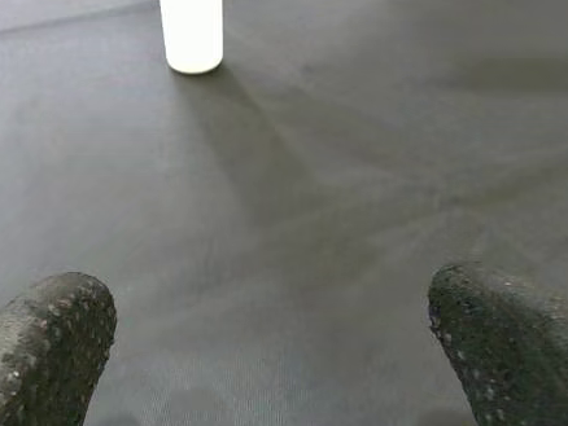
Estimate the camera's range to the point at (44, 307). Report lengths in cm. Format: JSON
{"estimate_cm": 7.5}

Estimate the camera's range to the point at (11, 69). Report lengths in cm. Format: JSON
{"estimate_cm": 30.9}

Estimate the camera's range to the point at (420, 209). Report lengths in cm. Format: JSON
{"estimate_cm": 24.5}

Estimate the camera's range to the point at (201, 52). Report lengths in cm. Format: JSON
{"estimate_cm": 30.1}

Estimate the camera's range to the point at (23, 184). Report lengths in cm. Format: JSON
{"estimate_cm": 23.9}

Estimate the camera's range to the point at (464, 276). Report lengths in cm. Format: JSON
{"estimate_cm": 9.6}

